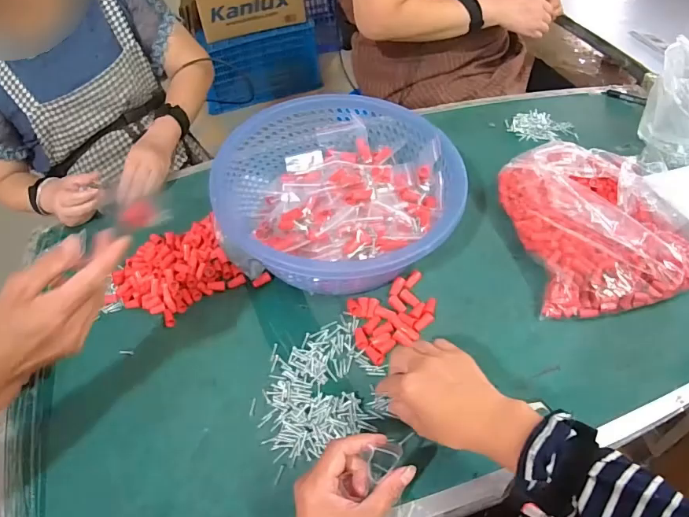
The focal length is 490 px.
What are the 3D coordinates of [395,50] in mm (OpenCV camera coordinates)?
(91, -406, 874)

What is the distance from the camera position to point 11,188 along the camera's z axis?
76.6cm

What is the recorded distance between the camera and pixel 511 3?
748mm

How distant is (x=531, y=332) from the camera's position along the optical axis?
48.1 centimetres

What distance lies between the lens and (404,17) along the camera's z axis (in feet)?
2.36

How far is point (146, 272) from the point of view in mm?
571

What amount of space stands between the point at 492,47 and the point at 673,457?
109.3 cm

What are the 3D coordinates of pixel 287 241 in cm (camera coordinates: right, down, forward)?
(-6.3, -2.0, 54.1)

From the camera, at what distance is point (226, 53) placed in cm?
184.1

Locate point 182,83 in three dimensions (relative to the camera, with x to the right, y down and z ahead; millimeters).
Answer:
(-290, -318, 792)

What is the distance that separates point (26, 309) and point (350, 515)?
287 millimetres

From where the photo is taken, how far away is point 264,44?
6.225 ft

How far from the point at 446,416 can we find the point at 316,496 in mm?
117

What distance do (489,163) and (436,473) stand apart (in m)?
0.46

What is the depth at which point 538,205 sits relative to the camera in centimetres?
55.8

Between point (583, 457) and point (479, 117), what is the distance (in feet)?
2.00

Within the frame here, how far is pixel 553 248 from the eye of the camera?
51.5 centimetres
